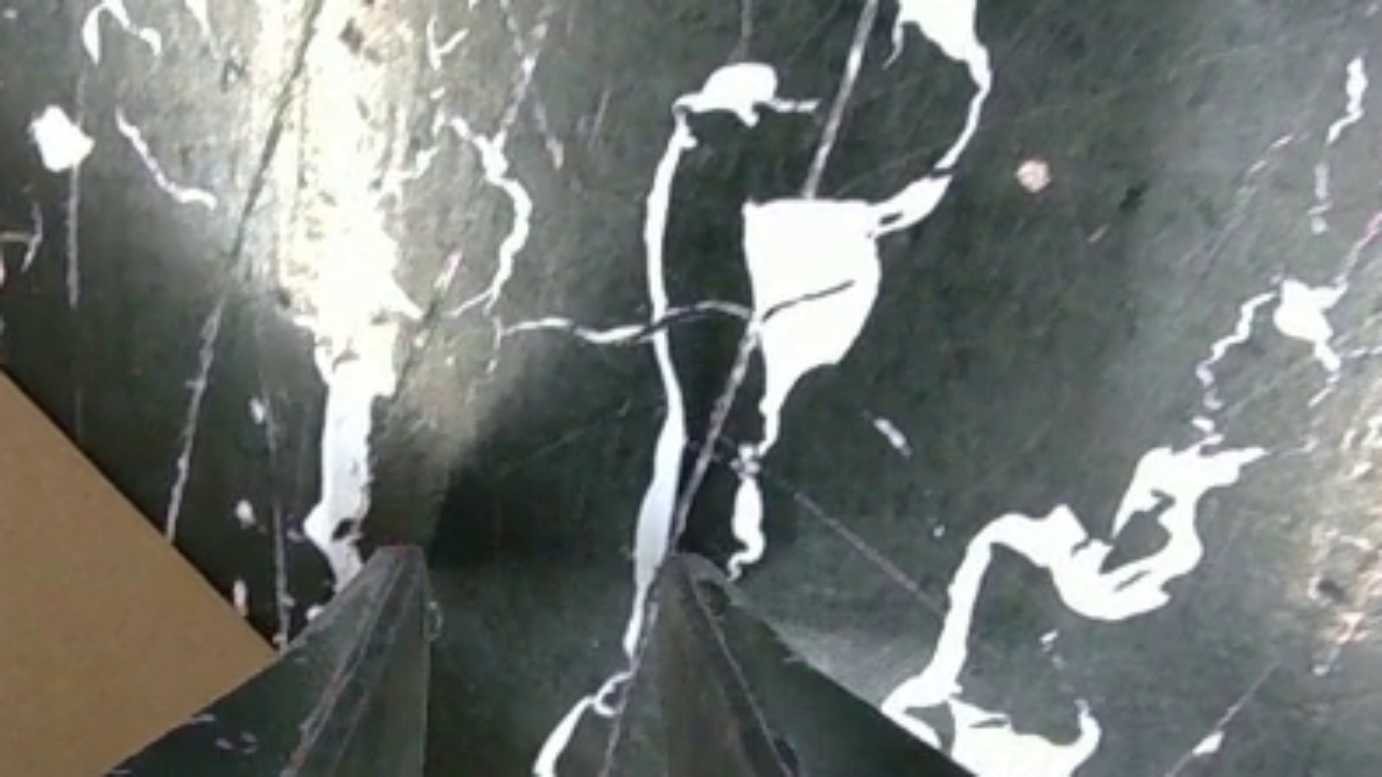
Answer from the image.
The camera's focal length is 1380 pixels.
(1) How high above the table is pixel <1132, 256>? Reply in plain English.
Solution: Its height is 0.0 inches.
